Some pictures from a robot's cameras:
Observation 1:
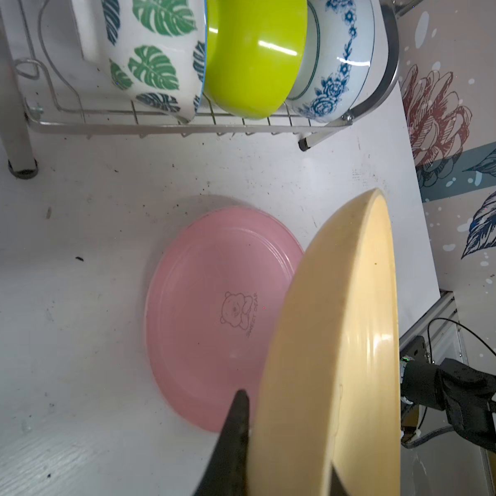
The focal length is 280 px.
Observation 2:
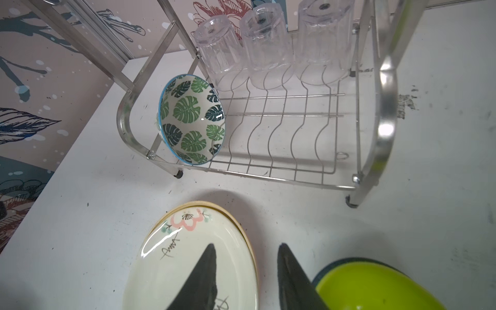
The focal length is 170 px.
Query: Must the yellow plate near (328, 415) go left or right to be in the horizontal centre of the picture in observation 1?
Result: left
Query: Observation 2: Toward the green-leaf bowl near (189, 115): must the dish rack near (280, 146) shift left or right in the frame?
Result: left
